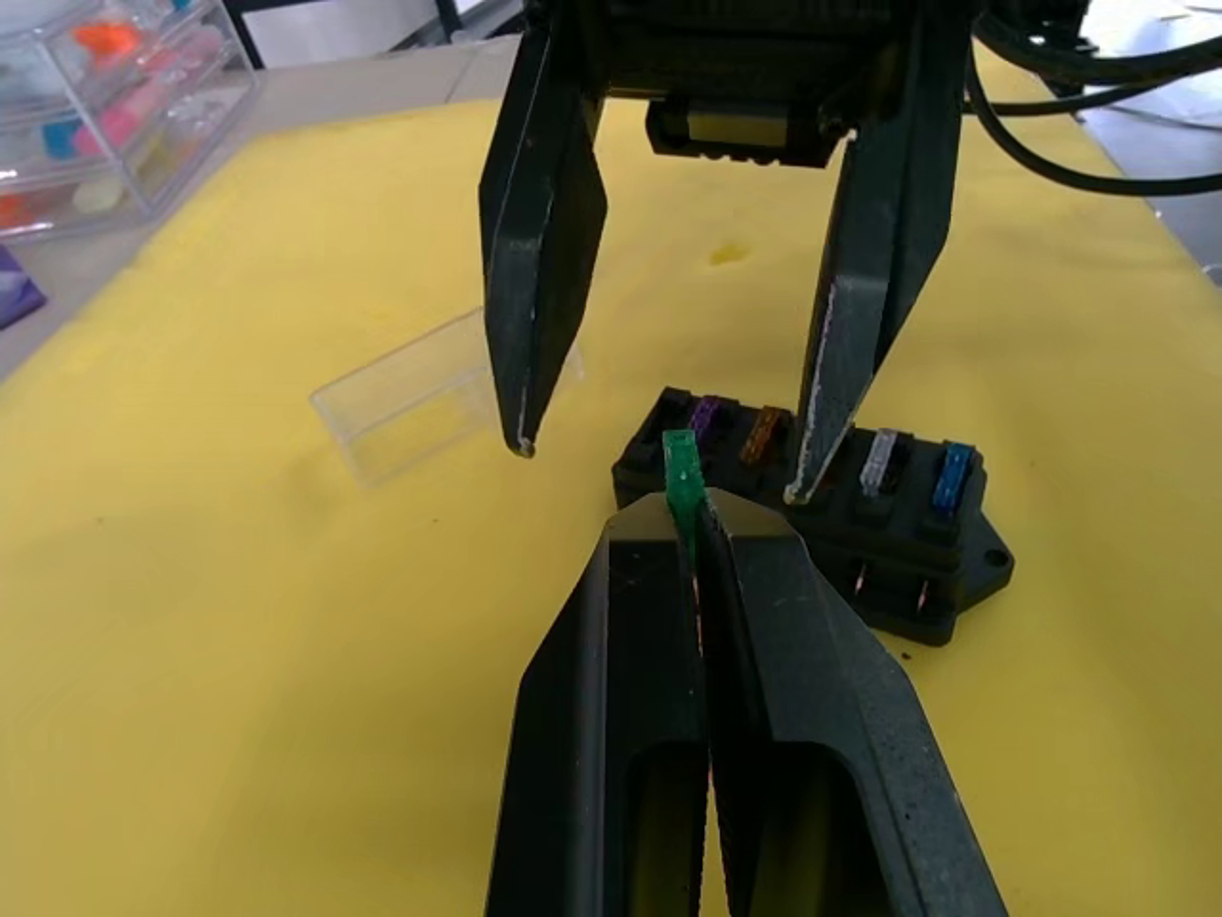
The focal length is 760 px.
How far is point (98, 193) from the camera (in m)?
0.49
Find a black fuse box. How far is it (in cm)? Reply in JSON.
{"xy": [905, 545], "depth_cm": 17.8}
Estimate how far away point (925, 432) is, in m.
0.23
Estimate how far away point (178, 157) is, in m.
0.52
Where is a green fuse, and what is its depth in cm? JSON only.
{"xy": [684, 482], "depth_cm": 9.4}
